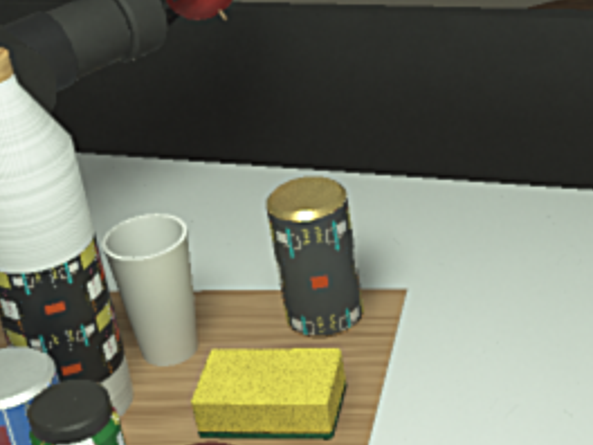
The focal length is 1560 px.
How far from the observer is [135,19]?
4.326ft

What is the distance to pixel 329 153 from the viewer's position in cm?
169.3

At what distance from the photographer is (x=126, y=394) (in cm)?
124.4

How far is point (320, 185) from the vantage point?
126.5 centimetres

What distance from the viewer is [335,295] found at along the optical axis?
1.271m

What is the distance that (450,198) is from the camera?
1.459 meters

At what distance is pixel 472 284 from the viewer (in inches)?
52.43

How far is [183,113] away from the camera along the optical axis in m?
1.740

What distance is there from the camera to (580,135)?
1.563 metres

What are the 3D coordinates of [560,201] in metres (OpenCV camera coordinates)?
(0.240, -0.019, 1.427)

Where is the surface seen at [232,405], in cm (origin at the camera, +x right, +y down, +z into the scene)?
(-4.8, 13.9, 117.6)
